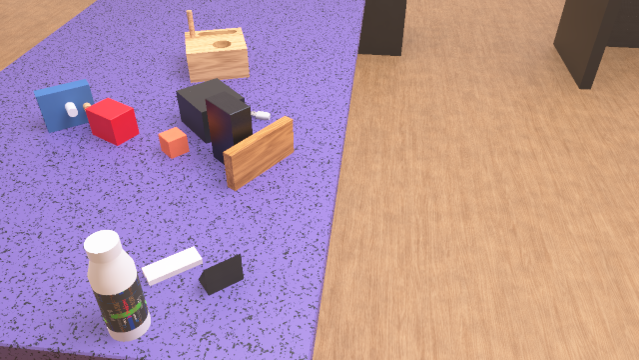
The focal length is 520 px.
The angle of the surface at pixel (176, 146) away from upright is 0 degrees.
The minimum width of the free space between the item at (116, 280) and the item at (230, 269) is 6.2 cm.
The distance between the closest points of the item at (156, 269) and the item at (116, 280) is 3.0 cm.
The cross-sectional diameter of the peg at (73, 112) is 1.5 cm.
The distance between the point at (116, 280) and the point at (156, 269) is 11.5 cm.
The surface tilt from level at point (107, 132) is 90 degrees.
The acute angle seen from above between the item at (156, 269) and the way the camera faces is 56 degrees.
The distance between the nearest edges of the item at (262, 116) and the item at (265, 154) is 8.8 cm.
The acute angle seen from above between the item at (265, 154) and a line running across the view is 51 degrees.
